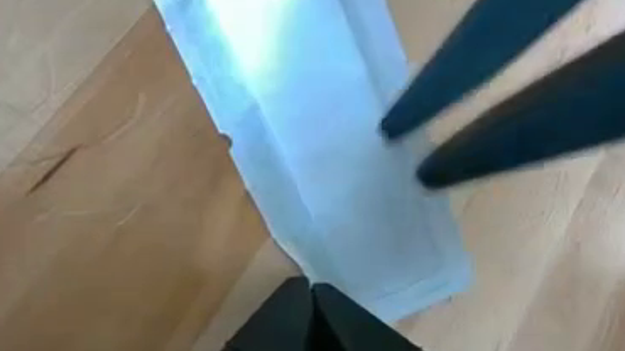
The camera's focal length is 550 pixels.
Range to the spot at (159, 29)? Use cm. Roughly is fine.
8 centimeters
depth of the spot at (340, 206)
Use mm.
107 millimeters
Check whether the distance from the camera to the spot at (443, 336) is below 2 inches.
no
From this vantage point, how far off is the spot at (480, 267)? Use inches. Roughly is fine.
5 inches
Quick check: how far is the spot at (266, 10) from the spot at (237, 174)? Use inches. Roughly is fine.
1 inch
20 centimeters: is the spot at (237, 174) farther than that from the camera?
no
